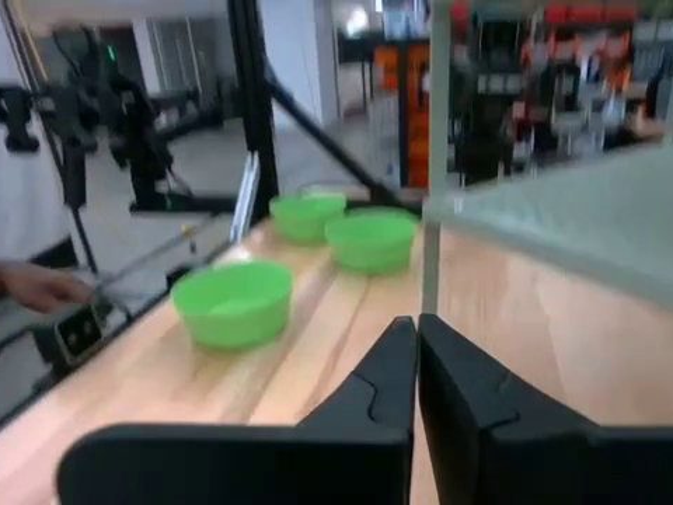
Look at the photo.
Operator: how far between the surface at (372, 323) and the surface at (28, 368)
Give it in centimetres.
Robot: about 214.7cm
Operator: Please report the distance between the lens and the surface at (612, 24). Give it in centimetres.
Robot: about 217.4cm
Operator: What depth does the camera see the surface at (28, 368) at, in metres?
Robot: about 2.057m
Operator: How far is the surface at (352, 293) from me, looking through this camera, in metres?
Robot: about 0.533m
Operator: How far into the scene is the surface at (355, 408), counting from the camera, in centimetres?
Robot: about 6.2cm
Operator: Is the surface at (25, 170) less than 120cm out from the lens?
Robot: no
